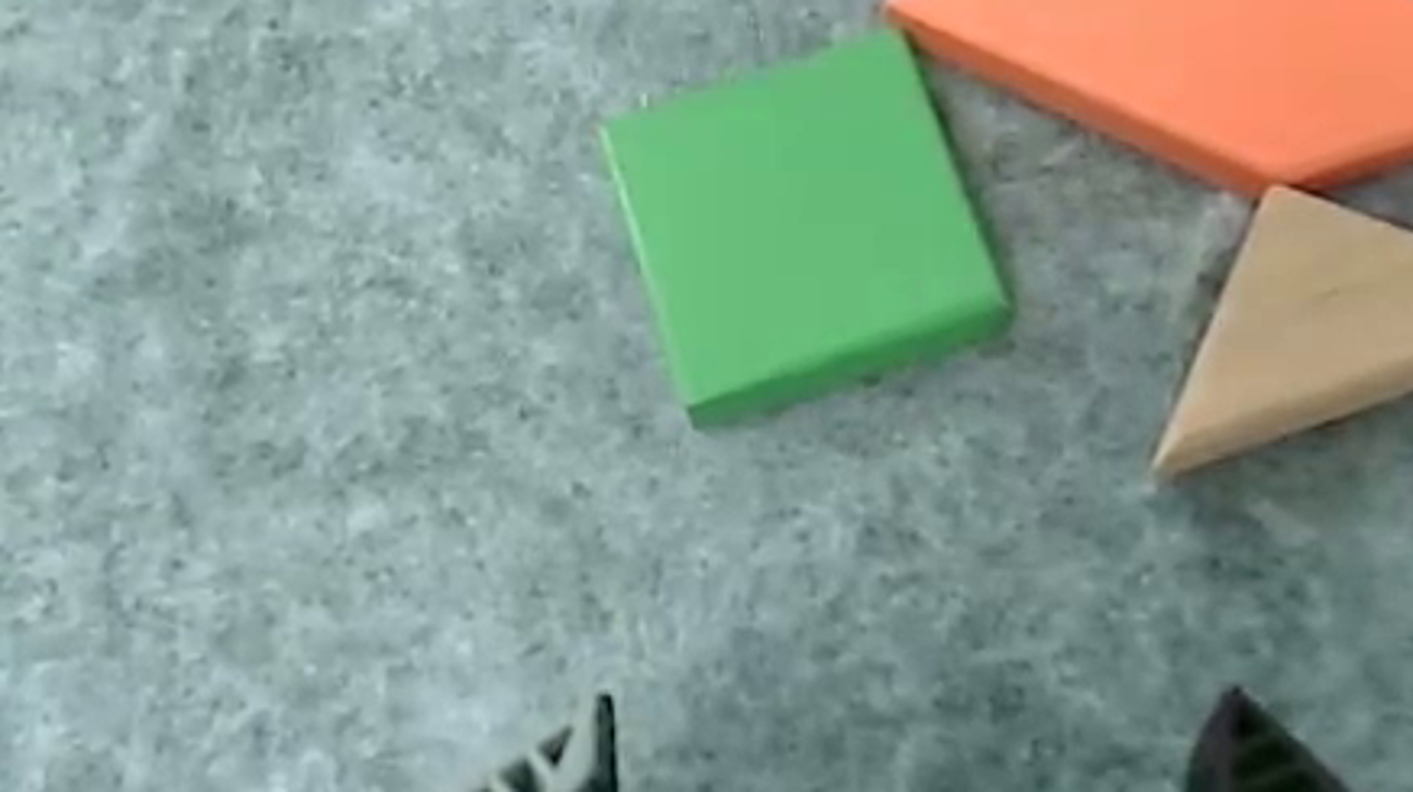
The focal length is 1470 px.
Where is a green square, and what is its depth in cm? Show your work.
Location: (806, 221)
Endpoints: (644, 277), (961, 175)
Apparent size = √((961 − 644)² + (277 − 175)²) = 333 px
True size ≈ 3.2 cm
Distance = focal length × true size / apparent size = 1470 × 3.2 / 333 = 14.1 cm
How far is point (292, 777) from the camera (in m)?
0.142
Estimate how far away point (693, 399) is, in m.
0.141
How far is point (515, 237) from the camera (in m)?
0.152
